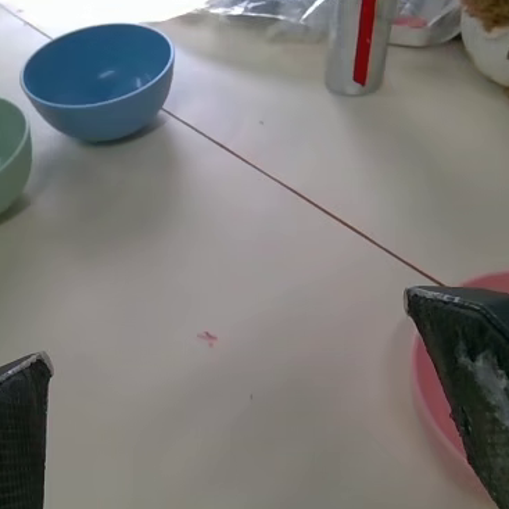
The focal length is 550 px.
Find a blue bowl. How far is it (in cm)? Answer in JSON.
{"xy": [97, 82], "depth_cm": 51.2}
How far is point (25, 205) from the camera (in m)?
0.422
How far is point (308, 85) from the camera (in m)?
0.497
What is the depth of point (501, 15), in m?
0.376
